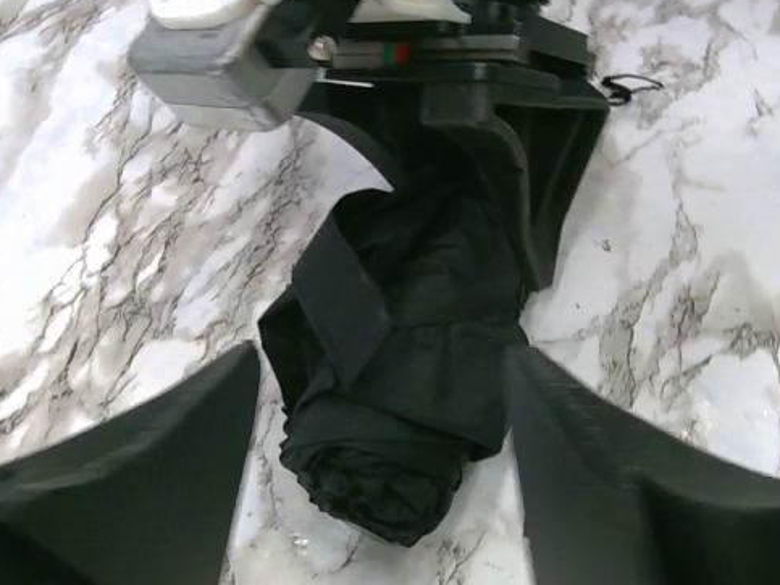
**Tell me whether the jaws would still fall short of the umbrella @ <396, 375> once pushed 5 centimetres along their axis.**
No

